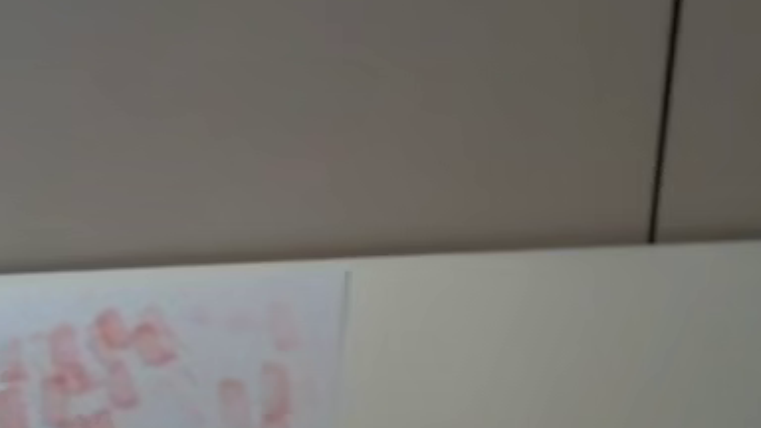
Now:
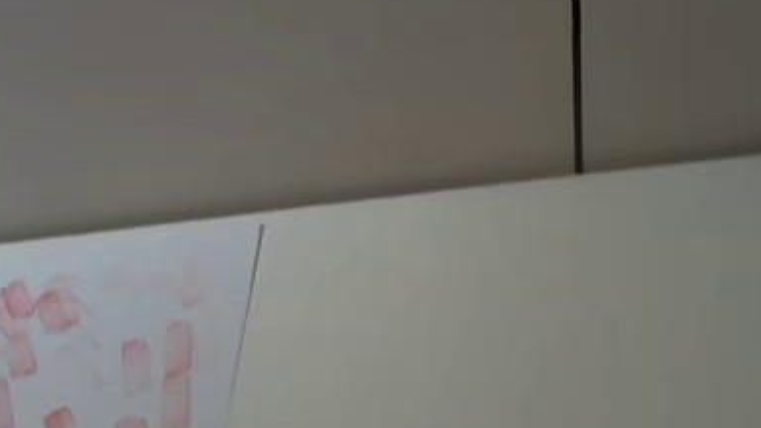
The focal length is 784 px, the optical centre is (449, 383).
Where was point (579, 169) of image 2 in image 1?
[653, 238]
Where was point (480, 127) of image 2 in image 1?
[564, 194]
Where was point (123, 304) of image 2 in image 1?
[218, 342]
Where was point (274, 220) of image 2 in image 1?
[360, 268]
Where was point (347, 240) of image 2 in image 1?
[433, 294]
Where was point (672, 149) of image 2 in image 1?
[742, 226]
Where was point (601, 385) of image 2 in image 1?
out of view
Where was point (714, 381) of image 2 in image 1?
out of view
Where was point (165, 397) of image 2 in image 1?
out of view
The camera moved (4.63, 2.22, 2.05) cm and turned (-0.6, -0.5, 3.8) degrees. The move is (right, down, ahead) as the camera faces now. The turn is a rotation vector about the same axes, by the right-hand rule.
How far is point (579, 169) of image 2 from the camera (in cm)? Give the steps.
Same point in image 1: (653, 238)
Lens distortion: small
Without the rotation = (653, 238) rotated by (0.6, 0.5, -3.8) degrees = (650, 216)
Disparity in x = 650 - 579 = 71 px
Pixels from centre = 650 - 449 = 201 px
Depth = (focal length * move right - pixels from centre * move ahead) / disparity = (784 * 4.63 - 201 * 2.05) / 71 = (3629.92 - 412.05) / 71 = 3217.87 / 71 = 45.3 cm
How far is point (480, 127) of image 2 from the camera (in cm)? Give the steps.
Same point in image 1: (564, 194)
Lens distortion: small
Without the rotation = (564, 194) rotated by (0.6, 0.5, -3.8) degrees = (558, 178)
Disparity in x = 558 - 480 = 78 px
Pixels from centre = 558 - 449 = 109 px
Depth = (focal length * move right - pixels from centre * move ahead) / disparity = (784 * 4.63 - 109 * 2.05) / 78 = (3629.92 - 223.45) / 78 = 3406.47 / 78 = 43.7 cm
